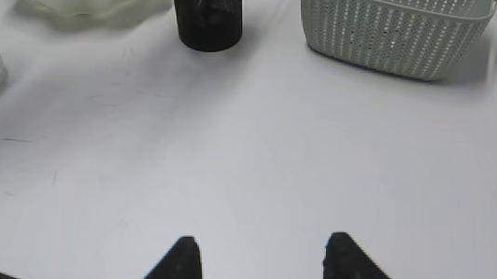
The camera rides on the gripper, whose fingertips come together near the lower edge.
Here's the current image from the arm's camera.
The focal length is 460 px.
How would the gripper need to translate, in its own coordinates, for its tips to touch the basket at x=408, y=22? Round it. right by 15 cm, up by 2 cm and forward by 37 cm
